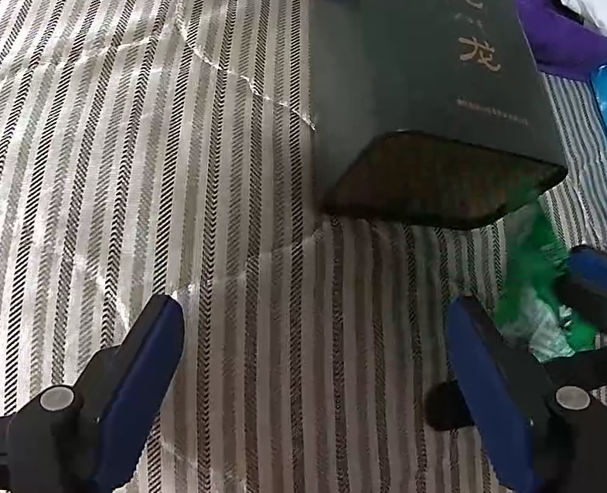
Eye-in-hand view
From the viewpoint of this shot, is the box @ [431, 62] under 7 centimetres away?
No
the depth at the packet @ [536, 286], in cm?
18.3
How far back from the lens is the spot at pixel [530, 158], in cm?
14.2
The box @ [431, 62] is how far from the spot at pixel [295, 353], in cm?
10.8
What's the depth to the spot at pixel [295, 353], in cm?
16.4
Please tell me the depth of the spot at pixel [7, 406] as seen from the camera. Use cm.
12.6
